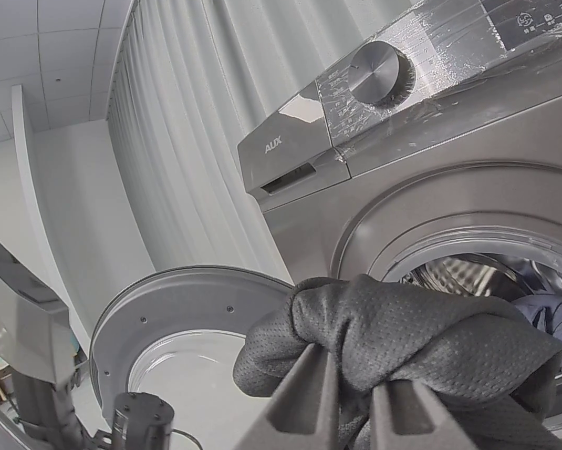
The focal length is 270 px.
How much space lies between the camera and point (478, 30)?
0.137 m

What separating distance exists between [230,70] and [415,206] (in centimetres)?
122.8

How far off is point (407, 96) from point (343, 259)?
23.3 cm

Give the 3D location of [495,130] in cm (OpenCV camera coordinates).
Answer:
(16.5, -7.1, 16.1)

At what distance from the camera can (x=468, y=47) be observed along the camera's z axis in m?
0.148

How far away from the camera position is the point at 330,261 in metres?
0.386

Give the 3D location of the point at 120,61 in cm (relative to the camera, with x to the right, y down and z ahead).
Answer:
(-206.3, -186.0, 284.0)

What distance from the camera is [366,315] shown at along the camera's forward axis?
65 mm

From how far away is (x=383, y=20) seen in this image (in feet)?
1.977

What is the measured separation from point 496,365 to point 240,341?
37.2 cm

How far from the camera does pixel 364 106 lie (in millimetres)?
240

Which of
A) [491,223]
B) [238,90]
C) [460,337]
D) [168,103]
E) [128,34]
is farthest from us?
[128,34]

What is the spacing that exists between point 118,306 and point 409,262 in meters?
0.404

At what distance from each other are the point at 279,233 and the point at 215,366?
0.222 m

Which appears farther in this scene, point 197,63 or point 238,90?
point 197,63

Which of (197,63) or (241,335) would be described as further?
(197,63)

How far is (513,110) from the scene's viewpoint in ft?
0.473

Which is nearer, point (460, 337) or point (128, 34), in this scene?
point (460, 337)

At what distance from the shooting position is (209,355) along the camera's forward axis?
383mm

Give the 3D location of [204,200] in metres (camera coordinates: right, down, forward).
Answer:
(-0.512, -0.154, 1.842)

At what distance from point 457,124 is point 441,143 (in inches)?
0.88

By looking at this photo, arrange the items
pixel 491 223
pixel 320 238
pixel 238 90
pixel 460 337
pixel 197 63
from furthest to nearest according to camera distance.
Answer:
pixel 197 63 → pixel 238 90 → pixel 320 238 → pixel 491 223 → pixel 460 337

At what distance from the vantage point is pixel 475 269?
505 mm
